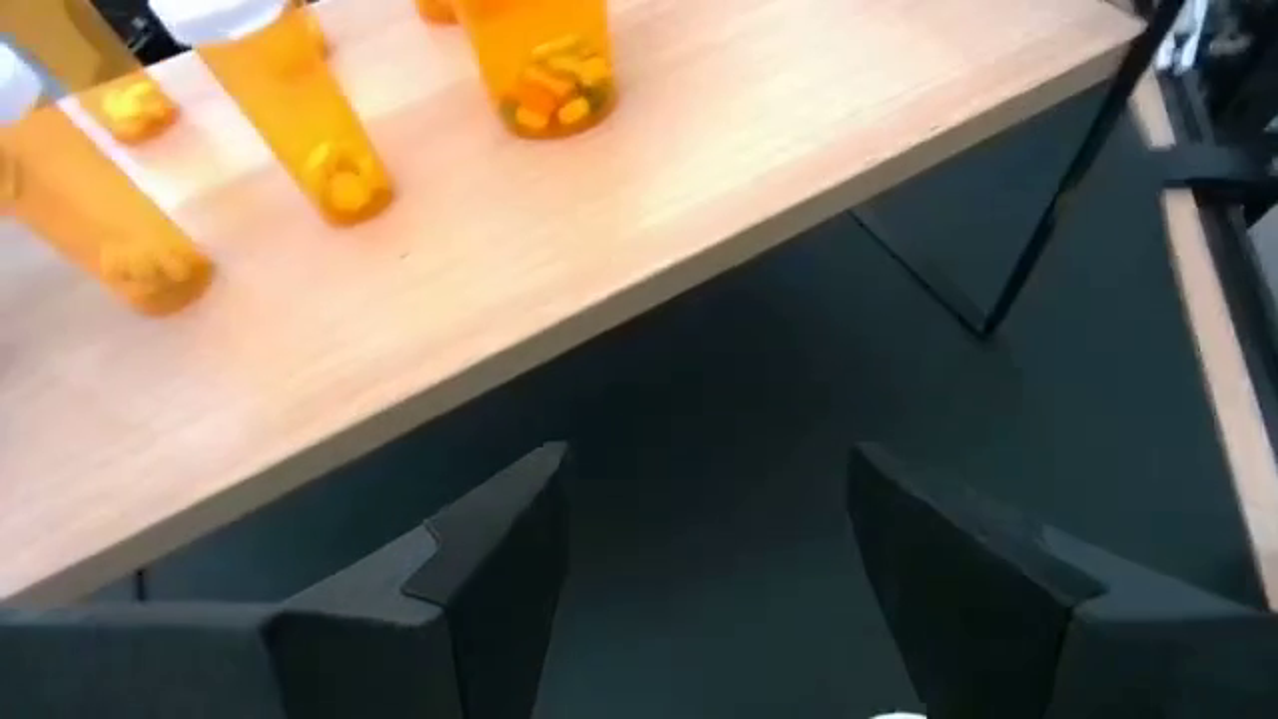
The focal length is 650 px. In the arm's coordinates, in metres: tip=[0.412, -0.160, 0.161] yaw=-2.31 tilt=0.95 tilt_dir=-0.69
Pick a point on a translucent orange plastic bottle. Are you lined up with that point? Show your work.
Translucent orange plastic bottle: pixel (68, 192)
Going straight down, the gripper lands at: (704, 658)
Error right in the picture ~ -0.138 m
Error up in the picture ~ 0.067 m
Picture right, in the arm's axes = (cos(yaw), sin(yaw)) = (cos(-2.31), sin(-2.31)) = (-0.674, -0.739)
Picture up, in the arm's axes = (-sin(yaw), cos(yaw)) = (0.739, -0.674)
Move = error right * picture right + error up * picture up = -0.138 * (-0.674, -0.739) + 0.067 * (0.739, -0.674) = (0.143, 0.057) m
New position = tip + move = (0.412, -0.160) + (0.143, 0.057) = (0.555, -0.103) m
Distance to move = sqrt(0.143**2 + 0.057**2) = 0.154 m
Lined up (within 0.02 m)? 0.154 >= 0.02, so no
